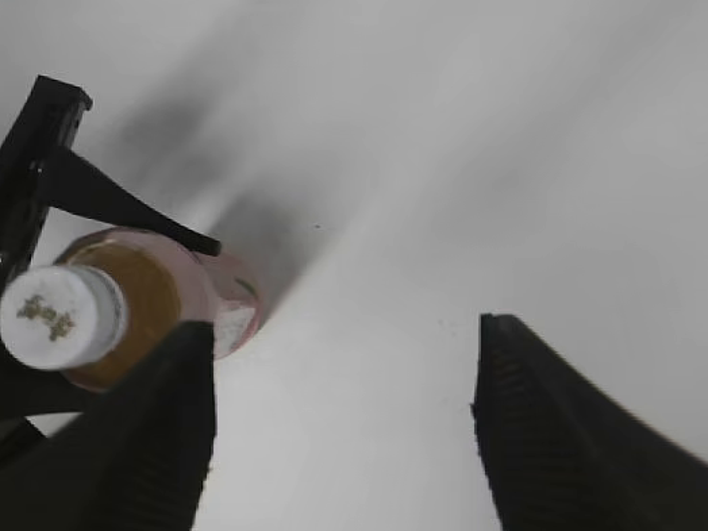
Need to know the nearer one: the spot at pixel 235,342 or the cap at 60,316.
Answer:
cap at 60,316
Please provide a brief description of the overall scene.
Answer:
A bottle containing brown liquid, with a white cap and a pinkish label, is at the left side of the view, next to angular black parts. The background is a plain, pale grey surface with soft shadows. Two dark, blurred gripper fingers extend into the view from the lower corners.
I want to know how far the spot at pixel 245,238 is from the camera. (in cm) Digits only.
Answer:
40.9
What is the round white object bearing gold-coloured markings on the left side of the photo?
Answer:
A bottle cap
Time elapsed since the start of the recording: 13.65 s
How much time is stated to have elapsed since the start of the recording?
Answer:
The stated elapsed time is 13.65 seconds.
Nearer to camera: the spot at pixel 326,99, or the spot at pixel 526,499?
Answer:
spot at pixel 526,499
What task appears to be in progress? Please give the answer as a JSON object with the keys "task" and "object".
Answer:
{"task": "handling or holding a bottle with a gripper", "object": "bottle of brown liquid"}
